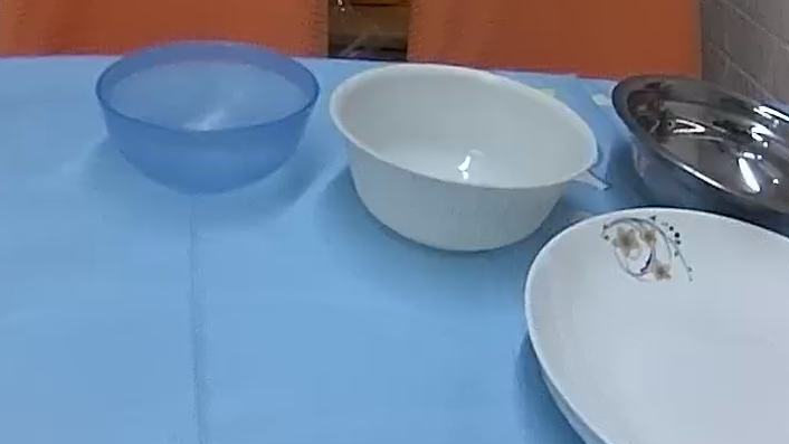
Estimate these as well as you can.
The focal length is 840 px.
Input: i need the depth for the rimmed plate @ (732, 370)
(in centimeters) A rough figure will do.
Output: 32
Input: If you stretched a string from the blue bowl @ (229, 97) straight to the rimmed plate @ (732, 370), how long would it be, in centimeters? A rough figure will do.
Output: 27
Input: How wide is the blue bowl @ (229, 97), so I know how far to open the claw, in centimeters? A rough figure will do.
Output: 9
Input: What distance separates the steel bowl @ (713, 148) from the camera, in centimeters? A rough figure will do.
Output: 43
